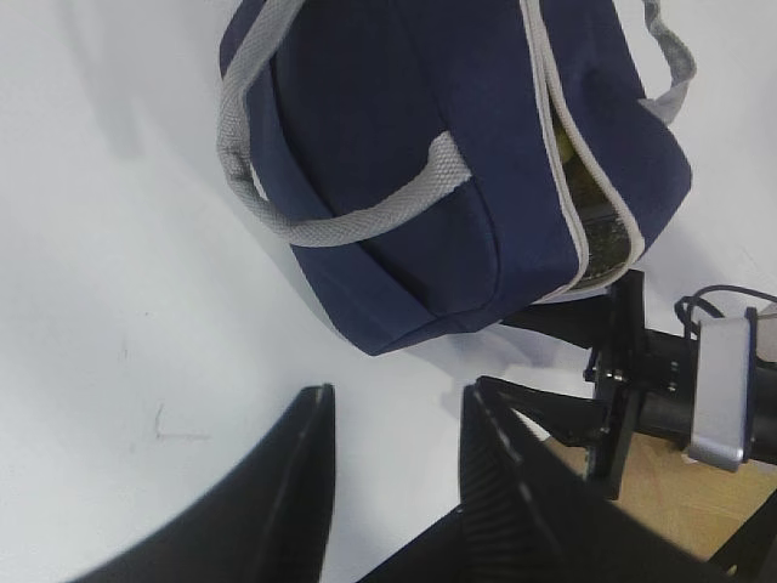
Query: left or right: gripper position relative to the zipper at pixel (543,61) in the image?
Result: left
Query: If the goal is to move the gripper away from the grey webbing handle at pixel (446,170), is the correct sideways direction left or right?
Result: left
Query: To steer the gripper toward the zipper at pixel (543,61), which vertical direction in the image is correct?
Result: up
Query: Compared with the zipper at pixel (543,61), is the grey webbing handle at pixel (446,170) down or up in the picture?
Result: down
